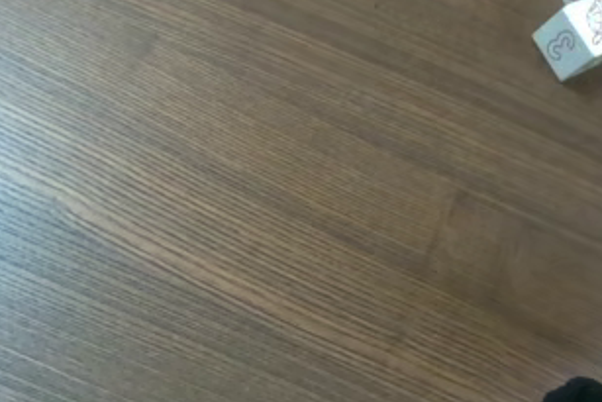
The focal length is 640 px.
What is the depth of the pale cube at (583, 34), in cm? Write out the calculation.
Actual size ≈ 3.3 cm
Endpoints: (565, 6), (601, 62)
Size in pixels = √((601 − 565)² + (62 − 6)²) = 67 px
Distance = focal length × actual size ÷ size in pixels = 640 × 3.3 ÷ 67 = 31.5 cm
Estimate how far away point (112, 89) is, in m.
0.294
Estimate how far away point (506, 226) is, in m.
0.307
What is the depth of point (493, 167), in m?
0.315
